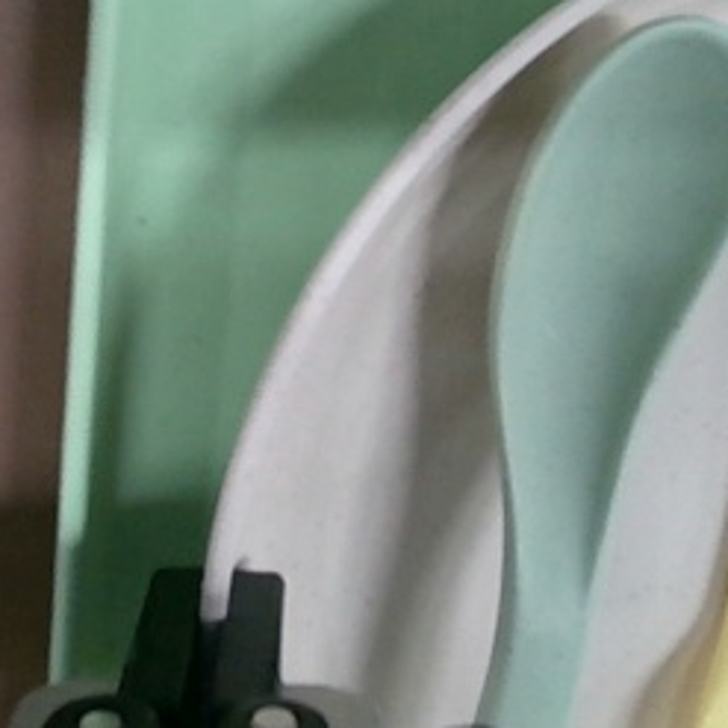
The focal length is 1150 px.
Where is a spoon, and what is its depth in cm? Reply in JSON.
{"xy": [635, 181], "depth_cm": 15.4}
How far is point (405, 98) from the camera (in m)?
0.16
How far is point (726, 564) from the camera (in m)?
0.19
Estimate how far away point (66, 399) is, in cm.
16.3
